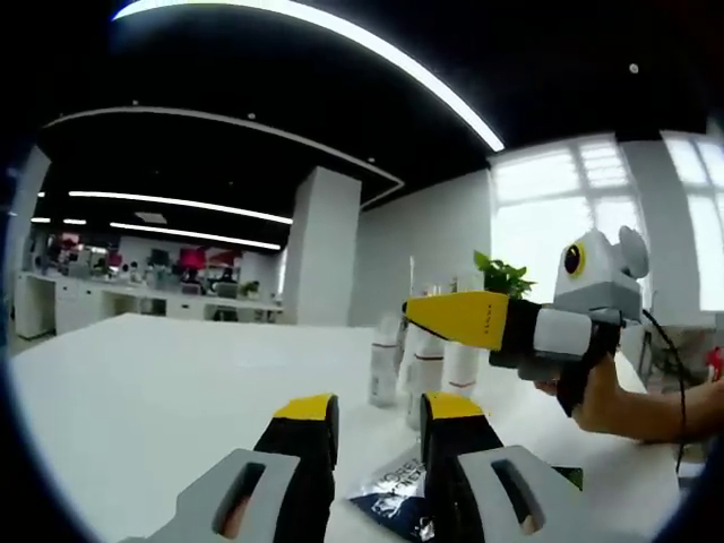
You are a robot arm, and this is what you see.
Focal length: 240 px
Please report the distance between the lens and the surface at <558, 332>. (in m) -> 0.09 metres
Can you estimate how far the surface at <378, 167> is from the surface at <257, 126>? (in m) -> 1.57 metres
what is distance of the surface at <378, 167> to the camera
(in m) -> 2.79 metres
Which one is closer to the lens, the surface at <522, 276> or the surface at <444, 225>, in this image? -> the surface at <522, 276>
